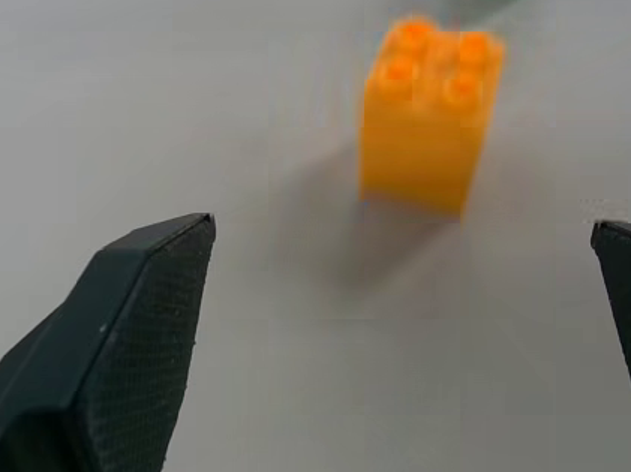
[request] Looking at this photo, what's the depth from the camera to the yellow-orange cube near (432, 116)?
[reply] 14.4 centimeters.
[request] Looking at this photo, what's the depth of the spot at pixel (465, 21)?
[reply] 20.3 centimeters.
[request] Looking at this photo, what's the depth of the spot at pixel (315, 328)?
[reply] 14.5 centimeters.
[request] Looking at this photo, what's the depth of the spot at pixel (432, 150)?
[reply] 15.2 centimeters.
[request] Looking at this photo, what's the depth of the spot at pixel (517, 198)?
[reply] 16.2 centimeters.
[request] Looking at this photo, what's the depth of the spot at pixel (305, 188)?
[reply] 17.1 centimeters.
